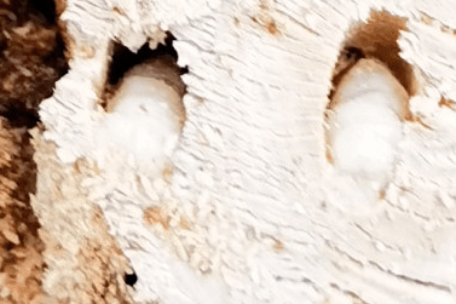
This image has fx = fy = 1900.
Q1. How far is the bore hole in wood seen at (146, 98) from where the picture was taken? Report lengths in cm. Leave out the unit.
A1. 16.9

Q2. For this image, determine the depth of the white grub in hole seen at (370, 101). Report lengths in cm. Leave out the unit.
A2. 16.9

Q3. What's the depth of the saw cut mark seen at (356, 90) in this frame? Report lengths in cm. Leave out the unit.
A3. 17.0

